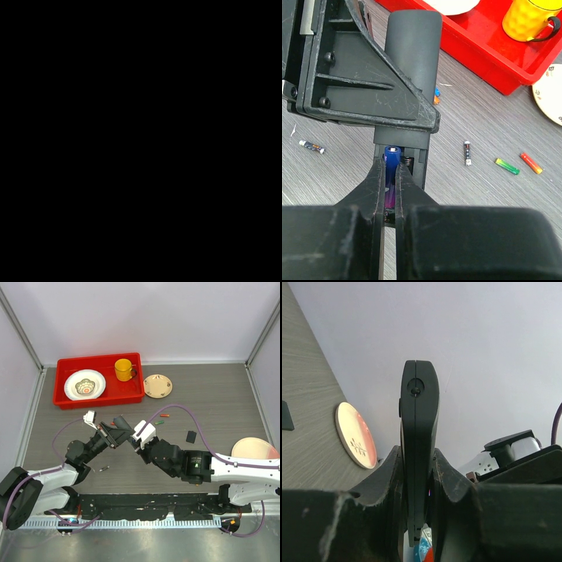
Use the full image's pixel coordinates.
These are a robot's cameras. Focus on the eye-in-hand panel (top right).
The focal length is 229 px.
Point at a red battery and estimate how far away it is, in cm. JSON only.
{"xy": [530, 163], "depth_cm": 39.6}
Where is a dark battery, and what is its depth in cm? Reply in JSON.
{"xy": [467, 153], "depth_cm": 38.9}
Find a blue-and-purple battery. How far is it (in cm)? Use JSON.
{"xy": [392, 157], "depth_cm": 13.9}
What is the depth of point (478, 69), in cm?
44.2
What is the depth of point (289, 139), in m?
0.374
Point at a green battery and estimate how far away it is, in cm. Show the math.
Position in the image: (506, 167)
Edges: (495, 159), (518, 173)
Size in the image = √((518 - 495)² + (173 - 159)²) = 27 px
Physical size ≈ 4.5 cm
Depth = focal length × physical size / size in the image = 229 × 4.5 / 27 = 38.2 cm
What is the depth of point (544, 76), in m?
0.473
